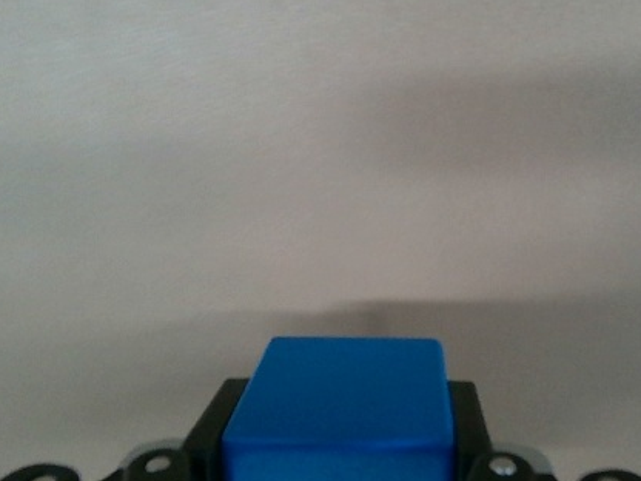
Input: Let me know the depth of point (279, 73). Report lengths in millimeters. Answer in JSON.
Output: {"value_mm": 191}
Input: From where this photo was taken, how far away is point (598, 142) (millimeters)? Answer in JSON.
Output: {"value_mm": 178}
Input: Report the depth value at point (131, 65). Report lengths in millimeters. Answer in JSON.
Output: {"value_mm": 199}
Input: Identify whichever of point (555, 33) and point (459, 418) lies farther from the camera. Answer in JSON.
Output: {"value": "point (555, 33)"}
